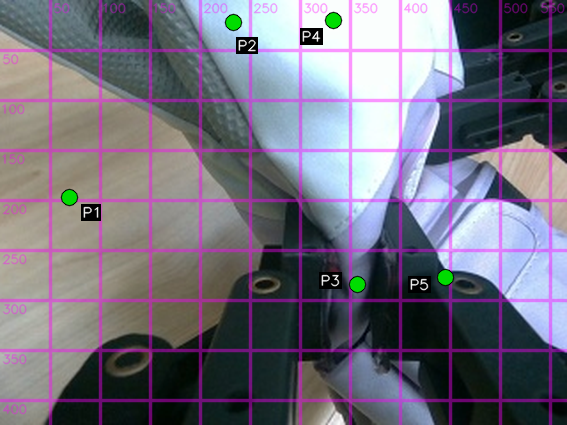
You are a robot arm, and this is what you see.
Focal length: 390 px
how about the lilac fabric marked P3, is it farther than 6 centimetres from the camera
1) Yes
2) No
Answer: 1
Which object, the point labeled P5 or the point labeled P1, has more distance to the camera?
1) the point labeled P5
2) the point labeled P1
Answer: 2
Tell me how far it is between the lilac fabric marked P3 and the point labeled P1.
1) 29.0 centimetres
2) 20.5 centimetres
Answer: 2
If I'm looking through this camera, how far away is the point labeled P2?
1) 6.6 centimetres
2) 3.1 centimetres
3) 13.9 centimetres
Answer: 1
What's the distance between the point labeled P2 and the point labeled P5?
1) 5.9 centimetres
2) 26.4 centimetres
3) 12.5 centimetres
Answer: 1
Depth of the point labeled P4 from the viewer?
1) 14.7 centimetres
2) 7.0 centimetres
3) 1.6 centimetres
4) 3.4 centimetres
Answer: 2
